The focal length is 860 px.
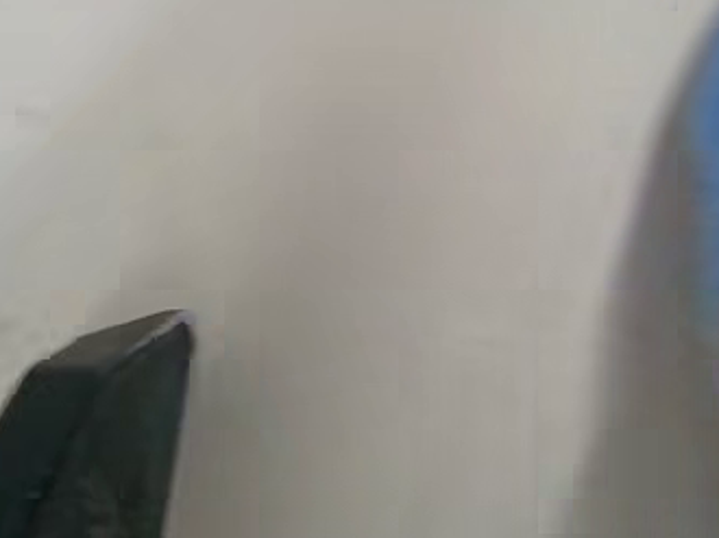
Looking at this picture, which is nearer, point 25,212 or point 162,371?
point 162,371

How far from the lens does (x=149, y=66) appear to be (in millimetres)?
130

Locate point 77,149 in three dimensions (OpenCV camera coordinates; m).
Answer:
(-0.040, -0.017, 0.123)

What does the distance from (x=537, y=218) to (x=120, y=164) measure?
0.198 ft

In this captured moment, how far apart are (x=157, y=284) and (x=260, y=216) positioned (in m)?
0.017

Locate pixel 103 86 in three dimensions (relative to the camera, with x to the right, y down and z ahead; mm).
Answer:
(-38, -27, 127)

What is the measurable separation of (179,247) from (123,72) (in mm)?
30

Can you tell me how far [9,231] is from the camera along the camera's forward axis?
0.117 m

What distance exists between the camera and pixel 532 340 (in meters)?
0.119

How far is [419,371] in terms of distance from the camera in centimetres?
11.5

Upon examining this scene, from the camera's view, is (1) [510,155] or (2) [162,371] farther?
(1) [510,155]

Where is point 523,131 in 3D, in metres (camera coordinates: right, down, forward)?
(0.025, -0.021, 0.132)

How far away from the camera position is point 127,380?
3.11 inches

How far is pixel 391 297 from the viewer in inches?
4.69

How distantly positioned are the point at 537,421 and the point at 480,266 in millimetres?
23

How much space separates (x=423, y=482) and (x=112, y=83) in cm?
7.3

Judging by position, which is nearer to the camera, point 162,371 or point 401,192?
point 162,371

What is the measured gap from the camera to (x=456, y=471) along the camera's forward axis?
4.34 inches

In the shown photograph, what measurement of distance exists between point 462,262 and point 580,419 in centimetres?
2.7

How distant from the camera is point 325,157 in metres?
0.127

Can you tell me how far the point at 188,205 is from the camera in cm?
12.1
